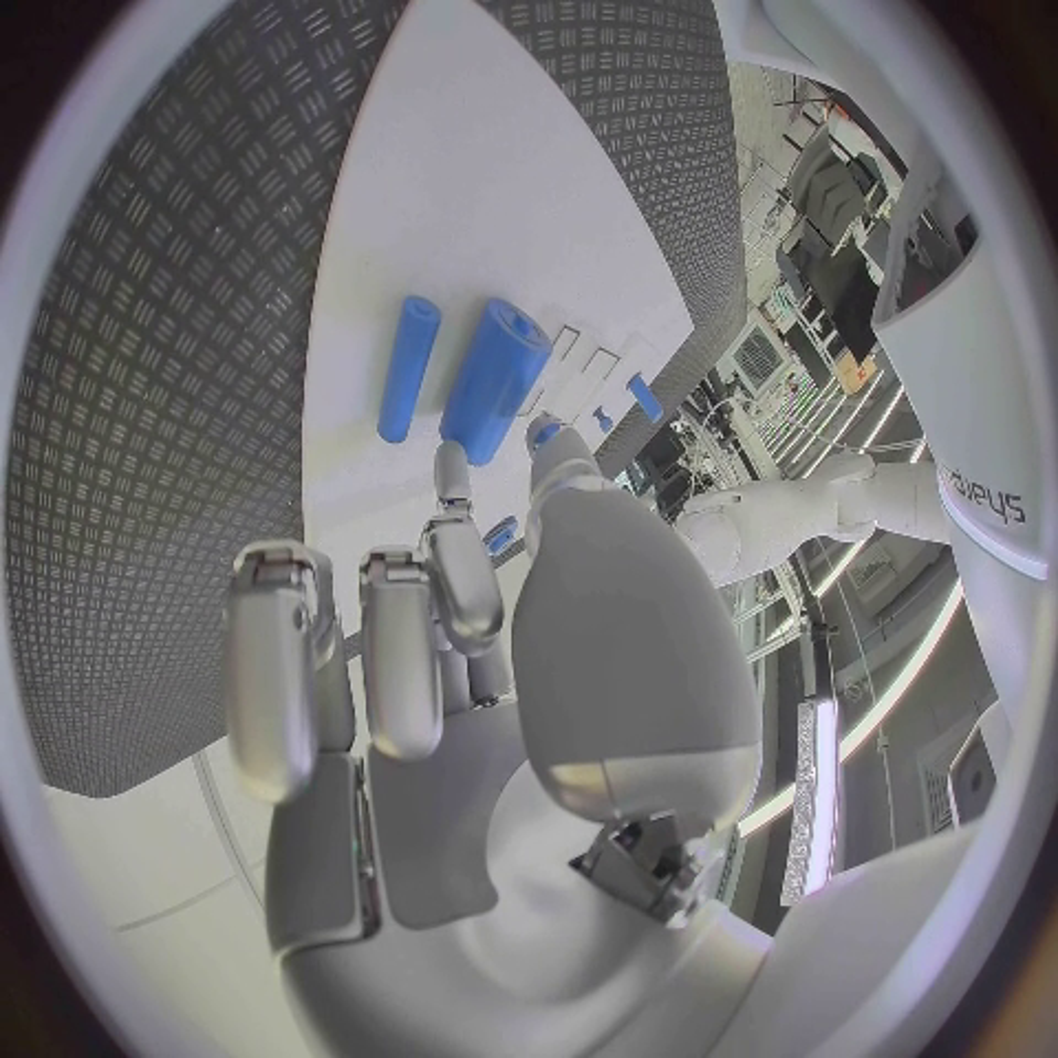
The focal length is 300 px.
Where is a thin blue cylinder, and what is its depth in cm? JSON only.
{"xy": [406, 366], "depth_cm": 9.6}
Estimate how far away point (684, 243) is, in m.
0.164
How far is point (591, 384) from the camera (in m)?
0.197
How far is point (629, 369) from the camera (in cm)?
26.1
